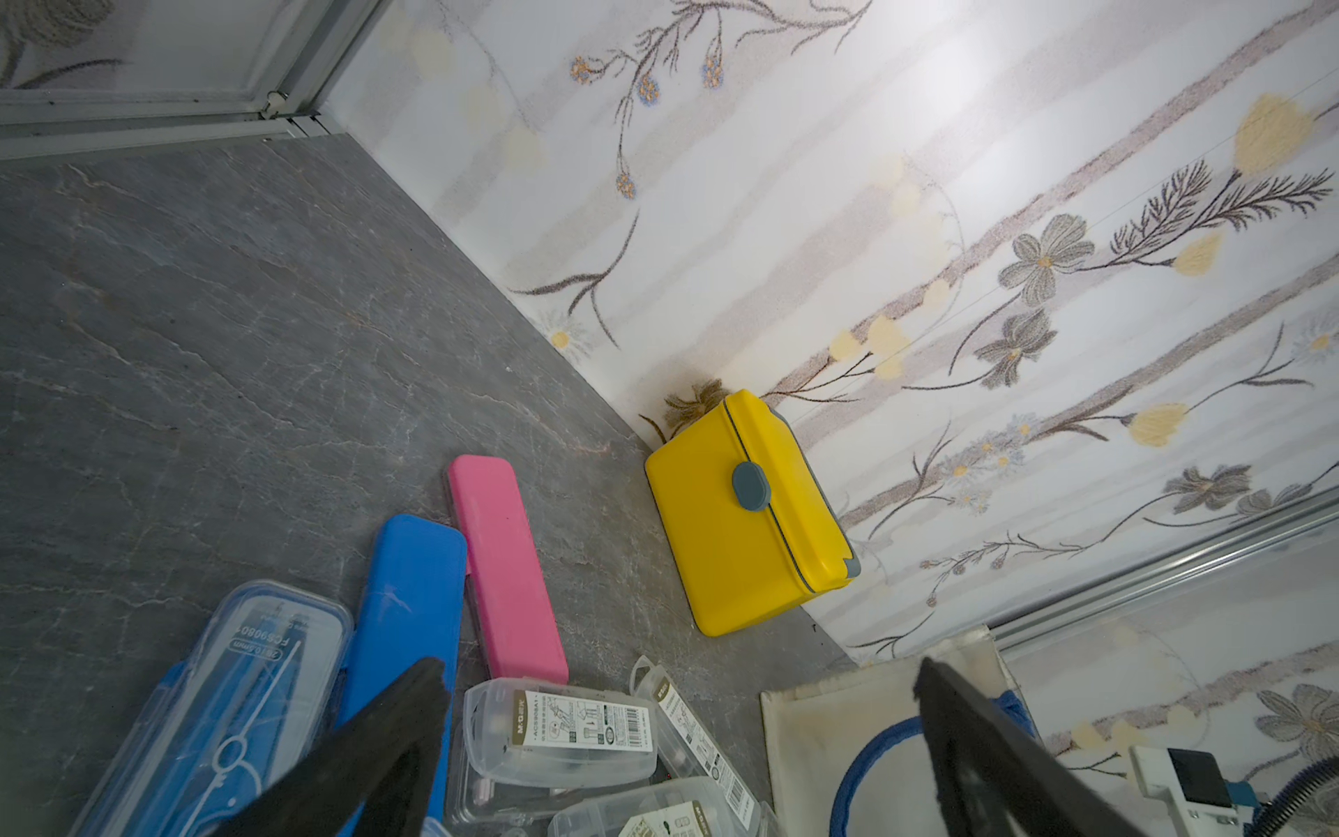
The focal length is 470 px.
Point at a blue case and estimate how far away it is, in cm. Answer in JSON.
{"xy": [411, 608], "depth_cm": 24.2}
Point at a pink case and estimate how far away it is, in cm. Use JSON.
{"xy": [523, 646], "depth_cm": 28.4}
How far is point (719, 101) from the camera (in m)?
0.451
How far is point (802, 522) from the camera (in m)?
0.442
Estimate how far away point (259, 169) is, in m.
0.320
